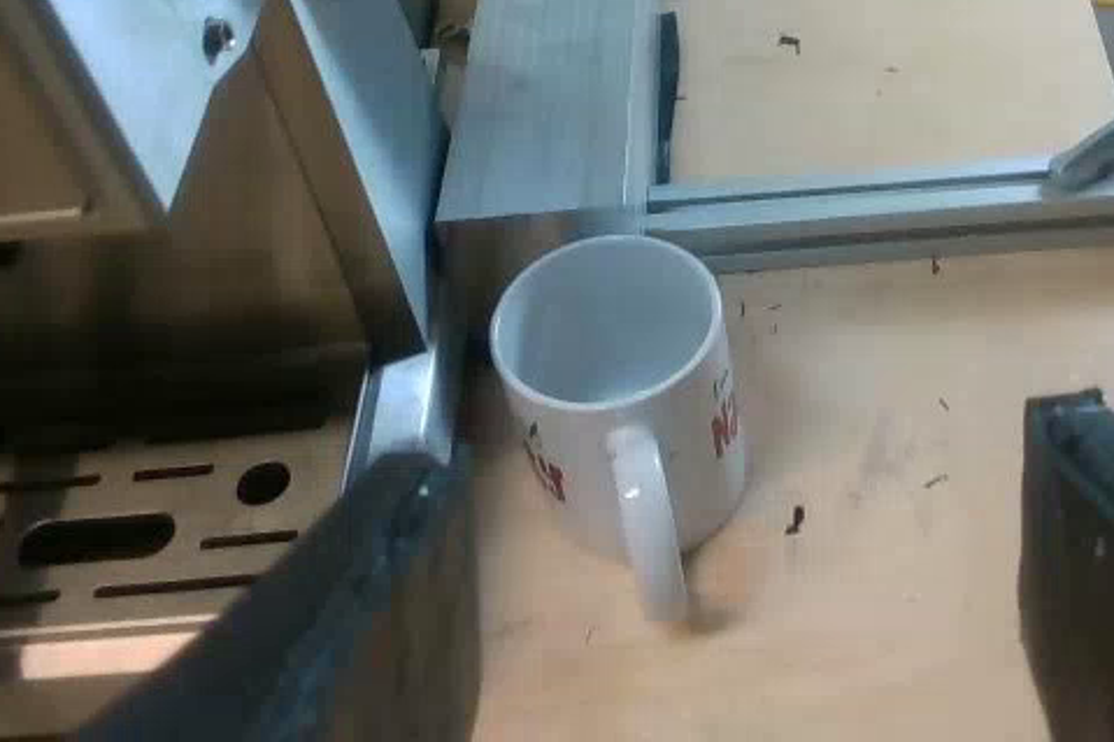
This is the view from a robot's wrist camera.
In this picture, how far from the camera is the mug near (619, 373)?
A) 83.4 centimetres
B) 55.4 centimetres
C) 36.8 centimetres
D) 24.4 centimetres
B
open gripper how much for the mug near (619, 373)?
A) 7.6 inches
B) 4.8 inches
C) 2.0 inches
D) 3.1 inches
D
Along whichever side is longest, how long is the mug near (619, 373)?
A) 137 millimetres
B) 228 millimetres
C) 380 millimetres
A
